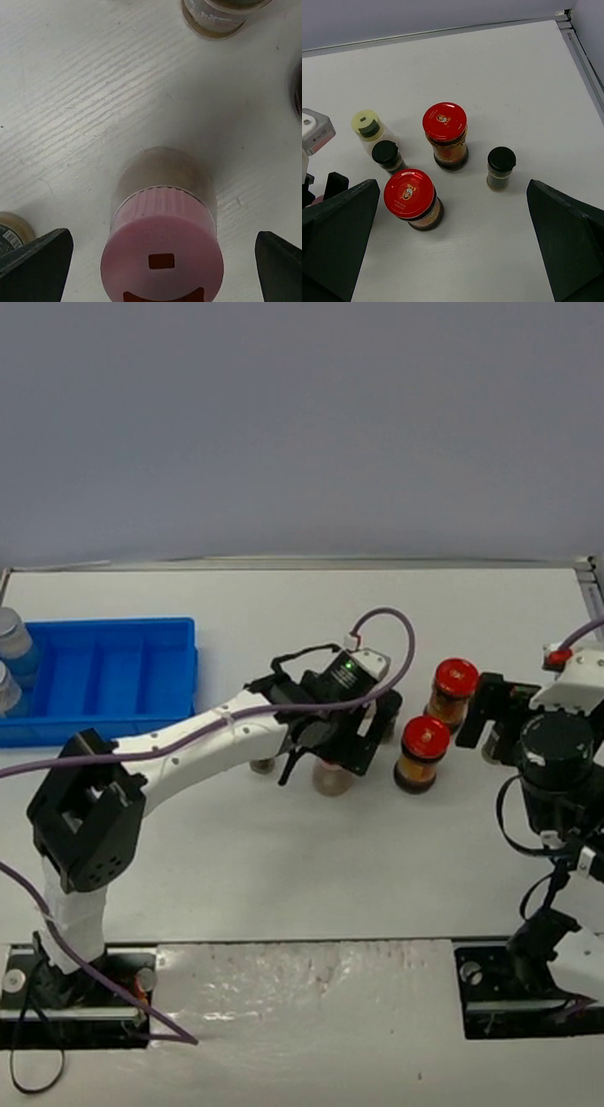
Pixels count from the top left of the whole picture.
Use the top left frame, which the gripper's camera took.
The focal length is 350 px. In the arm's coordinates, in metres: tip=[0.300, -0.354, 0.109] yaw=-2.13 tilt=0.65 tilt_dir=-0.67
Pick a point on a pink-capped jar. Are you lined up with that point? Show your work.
Pink-capped jar: pixel (162, 259)
Going straight down, the gripper lands at: (163, 237)
Gap right in the image ≈ -0.001 m
Gap up in the image ≈ 0.000 m
Image right, in the arm's axes = (cos(yaw), sin(yaw)) = (cos(-2.13), sin(-2.13)) = (-0.531, -0.848)
Image up, in the arm's axes = (-sin(yaw), cos(yaw)) = (0.848, -0.531)
Move = gap right · image right + gap up · image up = -0.001 · (-0.531, -0.848) + 0.000 · (0.848, -0.531) = (0.001, 0.001) m
New position = tip + move = (0.300, -0.354) + (0.001, 0.001) = (0.301, -0.353) m
Length of the move = √(0.001² + 0.001²) = 0.001 m
Lined up (within 0.02 m)? 0.001 < 0.02, so yes
